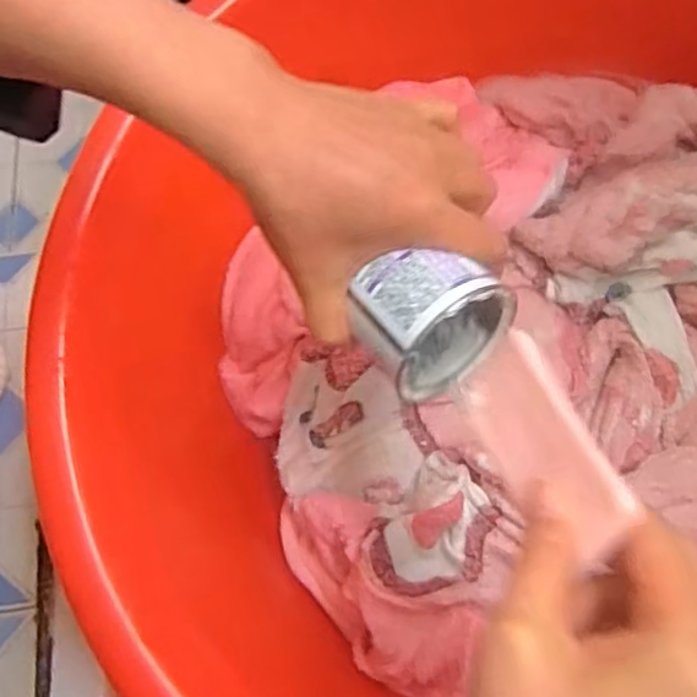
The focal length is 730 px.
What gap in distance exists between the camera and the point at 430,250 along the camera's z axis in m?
0.340

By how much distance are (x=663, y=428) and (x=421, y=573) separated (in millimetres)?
188

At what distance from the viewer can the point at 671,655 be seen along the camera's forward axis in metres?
0.201

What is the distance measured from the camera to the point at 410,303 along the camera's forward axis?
33.0 centimetres

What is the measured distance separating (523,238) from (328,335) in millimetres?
231

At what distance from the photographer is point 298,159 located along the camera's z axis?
30.2cm

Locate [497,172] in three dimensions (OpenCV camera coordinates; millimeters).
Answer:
(118, -137, 541)

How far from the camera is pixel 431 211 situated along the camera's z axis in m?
0.324

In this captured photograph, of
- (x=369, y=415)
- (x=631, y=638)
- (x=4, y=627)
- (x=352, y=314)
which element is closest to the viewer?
(x=631, y=638)

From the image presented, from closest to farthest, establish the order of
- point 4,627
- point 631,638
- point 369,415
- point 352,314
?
point 631,638 → point 352,314 → point 369,415 → point 4,627

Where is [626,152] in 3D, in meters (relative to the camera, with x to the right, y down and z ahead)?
(0.219, -0.153, 0.536)

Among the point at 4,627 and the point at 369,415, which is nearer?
the point at 369,415

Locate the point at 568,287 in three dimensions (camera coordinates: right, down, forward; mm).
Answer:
(169, -47, 527)

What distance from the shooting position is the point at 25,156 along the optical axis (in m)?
0.850

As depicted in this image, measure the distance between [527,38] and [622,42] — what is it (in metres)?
0.080

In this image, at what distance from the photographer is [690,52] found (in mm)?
562

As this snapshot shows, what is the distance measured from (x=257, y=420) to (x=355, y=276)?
0.258 m

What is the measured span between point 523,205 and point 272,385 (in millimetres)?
232

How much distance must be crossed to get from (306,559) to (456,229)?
30.8 centimetres

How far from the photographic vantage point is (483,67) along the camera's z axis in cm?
61.0

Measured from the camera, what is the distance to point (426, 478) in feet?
1.644

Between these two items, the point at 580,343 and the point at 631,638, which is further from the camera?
the point at 580,343

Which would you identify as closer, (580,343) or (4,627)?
(580,343)
